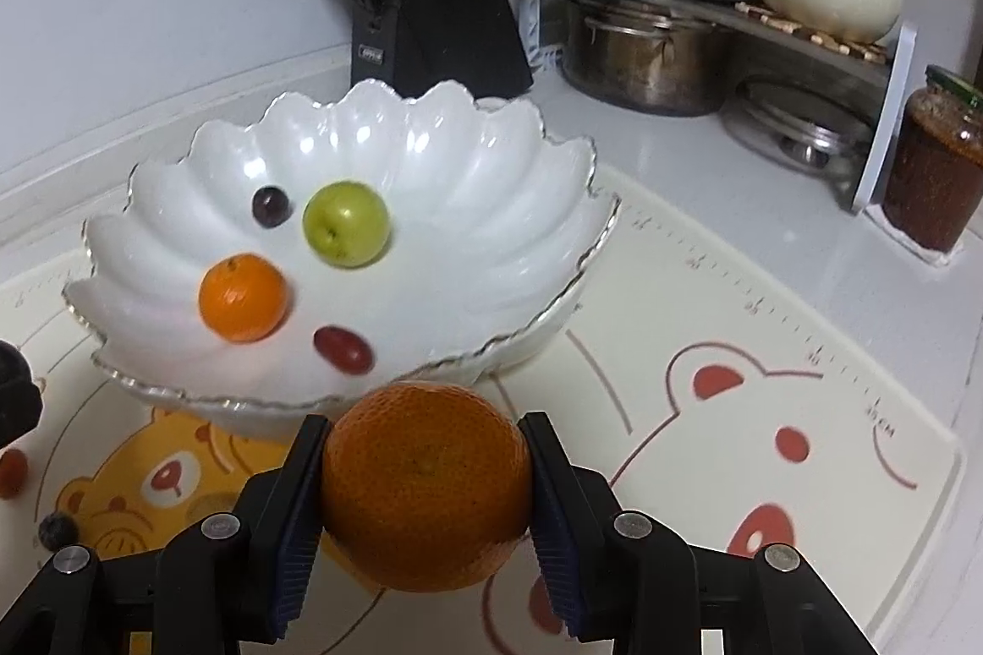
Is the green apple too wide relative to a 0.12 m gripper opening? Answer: no
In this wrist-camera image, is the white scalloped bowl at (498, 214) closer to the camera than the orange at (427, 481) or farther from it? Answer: farther
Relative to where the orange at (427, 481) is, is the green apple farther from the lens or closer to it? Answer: farther
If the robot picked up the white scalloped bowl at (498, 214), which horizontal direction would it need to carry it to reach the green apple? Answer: left
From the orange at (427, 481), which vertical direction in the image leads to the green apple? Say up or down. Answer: up
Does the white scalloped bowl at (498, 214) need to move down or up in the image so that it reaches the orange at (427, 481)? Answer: down
